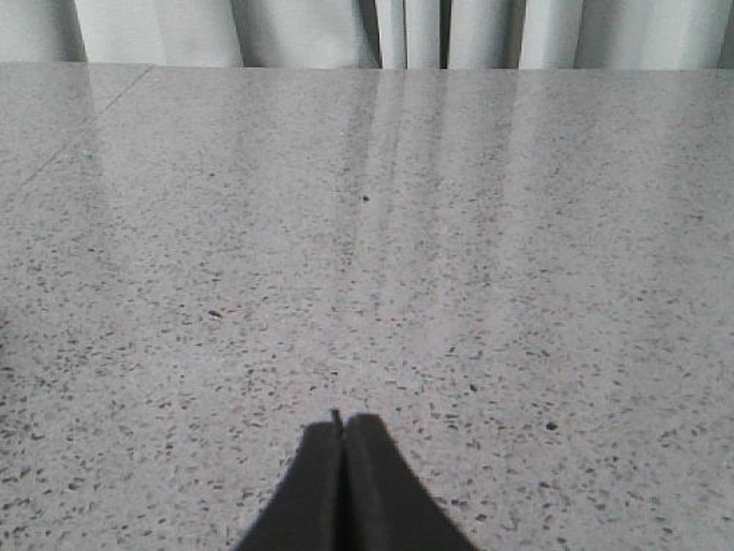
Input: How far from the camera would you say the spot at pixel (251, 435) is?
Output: 21.5 cm, roughly.
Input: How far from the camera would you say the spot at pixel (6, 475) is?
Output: 20.0 cm, roughly.
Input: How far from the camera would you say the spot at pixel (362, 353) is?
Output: 25.1 cm, roughly.
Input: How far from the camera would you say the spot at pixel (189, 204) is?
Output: 35.7 cm, roughly.
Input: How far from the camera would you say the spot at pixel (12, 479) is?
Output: 19.8 cm, roughly.
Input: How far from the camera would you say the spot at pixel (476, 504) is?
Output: 19.4 cm, roughly.
